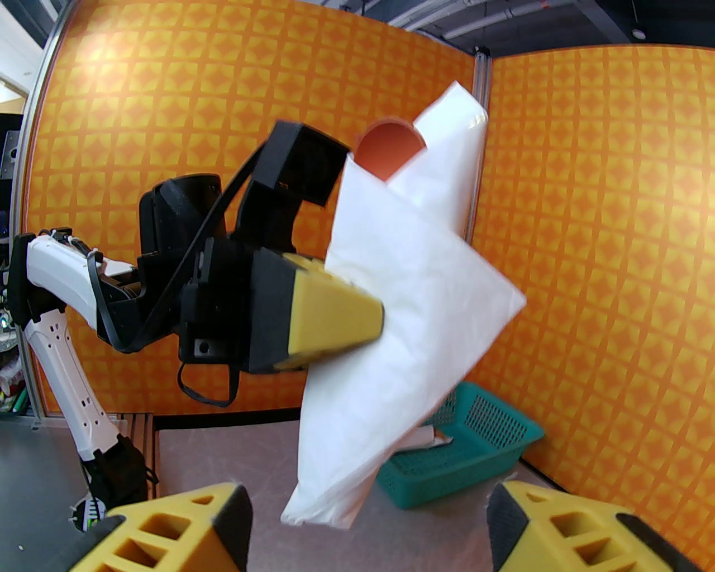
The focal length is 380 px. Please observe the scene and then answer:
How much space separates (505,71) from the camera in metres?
0.745

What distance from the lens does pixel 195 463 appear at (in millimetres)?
591

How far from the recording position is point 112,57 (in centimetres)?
44.7

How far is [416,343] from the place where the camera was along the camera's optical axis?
13.4 centimetres

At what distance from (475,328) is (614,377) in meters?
0.612

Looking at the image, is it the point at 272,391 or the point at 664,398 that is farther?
the point at 272,391

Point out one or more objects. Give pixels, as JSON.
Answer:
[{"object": "spoon", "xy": [390, 148]}]

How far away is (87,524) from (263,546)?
0.289 m

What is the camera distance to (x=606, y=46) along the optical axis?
19.12 inches

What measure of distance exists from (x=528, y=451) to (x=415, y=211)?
2.524ft

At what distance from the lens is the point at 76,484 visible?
43.1cm

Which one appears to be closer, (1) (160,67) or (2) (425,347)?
(2) (425,347)

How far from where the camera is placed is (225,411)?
0.787 m

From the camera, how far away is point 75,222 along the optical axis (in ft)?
1.734

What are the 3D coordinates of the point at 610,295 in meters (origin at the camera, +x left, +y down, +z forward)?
(-0.456, -0.025, 0.575)

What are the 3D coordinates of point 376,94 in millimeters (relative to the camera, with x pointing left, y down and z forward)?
(-30, -473, 727)

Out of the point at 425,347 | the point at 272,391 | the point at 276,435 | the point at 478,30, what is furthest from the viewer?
the point at 478,30

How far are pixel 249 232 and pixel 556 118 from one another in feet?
2.416
